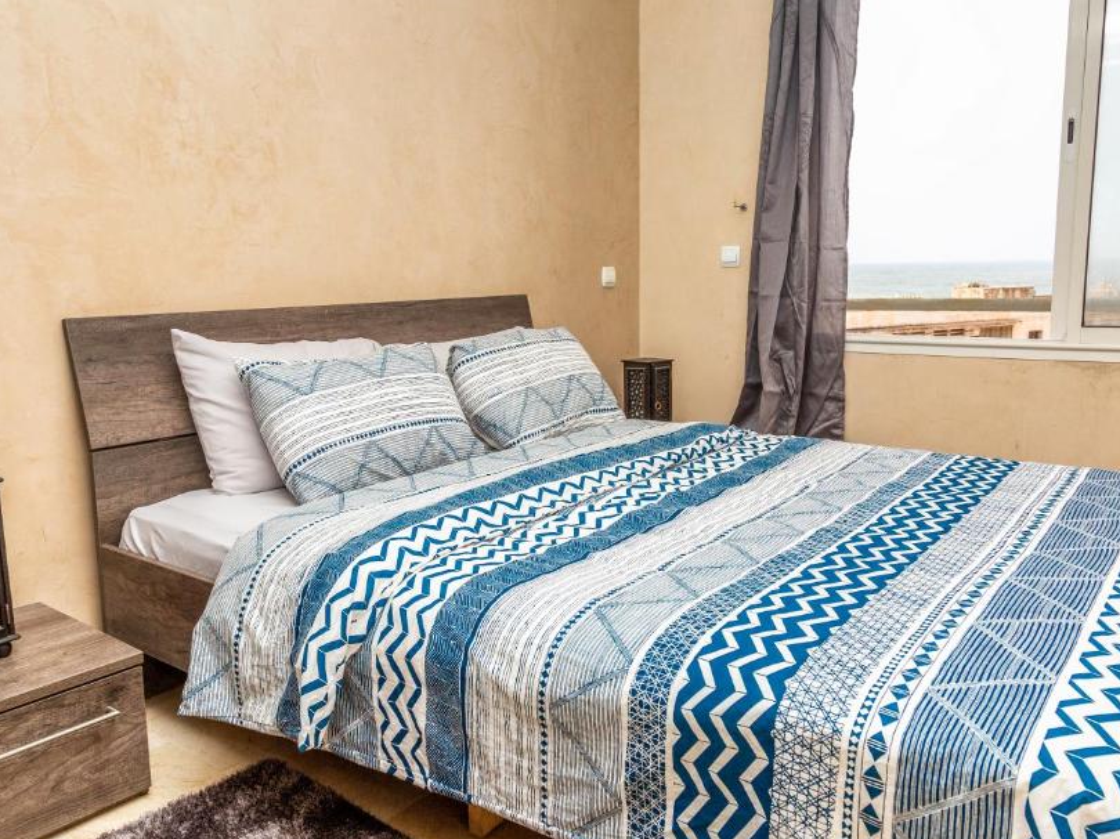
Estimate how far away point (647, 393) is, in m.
3.88
